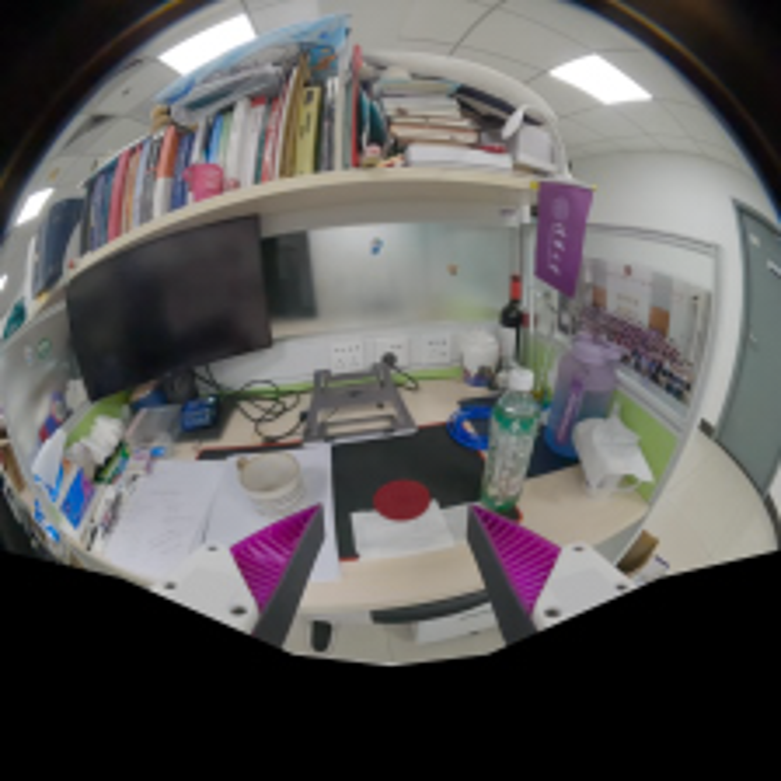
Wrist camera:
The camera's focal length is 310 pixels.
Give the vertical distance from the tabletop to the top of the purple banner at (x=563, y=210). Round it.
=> It reaches 47 cm.
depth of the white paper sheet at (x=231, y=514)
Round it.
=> About 41 cm.
